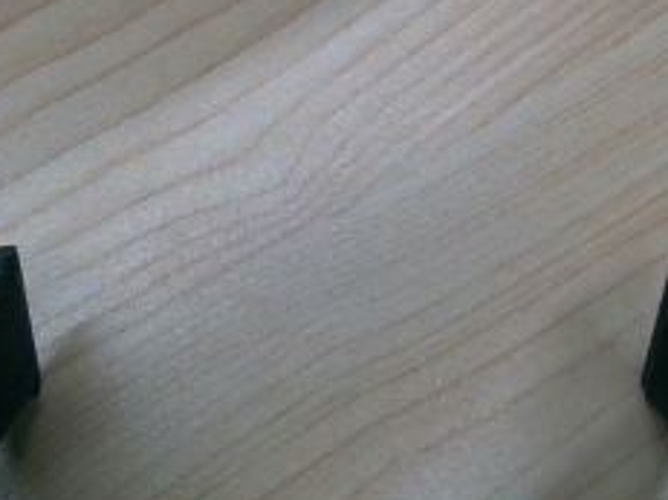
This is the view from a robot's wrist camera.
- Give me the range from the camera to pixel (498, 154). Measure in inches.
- 4.6 in
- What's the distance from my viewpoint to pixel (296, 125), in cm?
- 11.7 cm
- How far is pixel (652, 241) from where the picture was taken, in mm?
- 111 mm
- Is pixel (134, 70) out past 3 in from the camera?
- yes
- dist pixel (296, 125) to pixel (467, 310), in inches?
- 1.8 in
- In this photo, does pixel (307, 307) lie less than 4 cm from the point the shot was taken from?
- no
